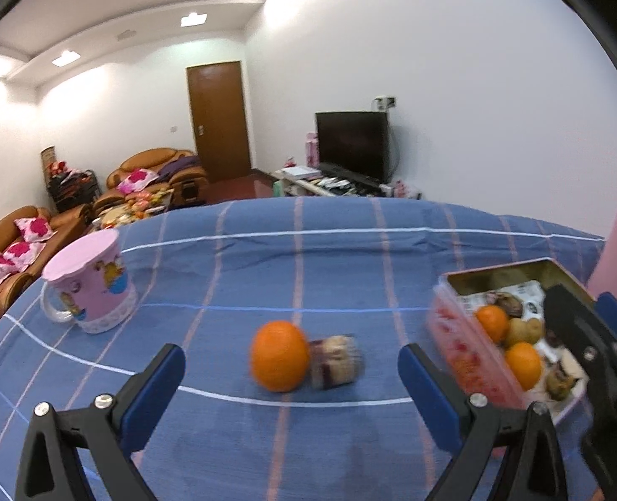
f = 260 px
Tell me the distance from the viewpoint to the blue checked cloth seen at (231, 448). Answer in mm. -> 115 millimetres
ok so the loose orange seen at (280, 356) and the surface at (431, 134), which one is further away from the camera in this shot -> the surface at (431, 134)
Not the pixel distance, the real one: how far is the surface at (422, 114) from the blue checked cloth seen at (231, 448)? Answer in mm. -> 1573 millimetres
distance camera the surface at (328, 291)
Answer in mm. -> 242 millimetres
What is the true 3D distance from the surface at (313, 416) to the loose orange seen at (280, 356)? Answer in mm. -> 47 millimetres
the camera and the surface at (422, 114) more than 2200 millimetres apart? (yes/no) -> no
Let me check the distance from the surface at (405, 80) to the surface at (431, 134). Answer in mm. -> 384 millimetres
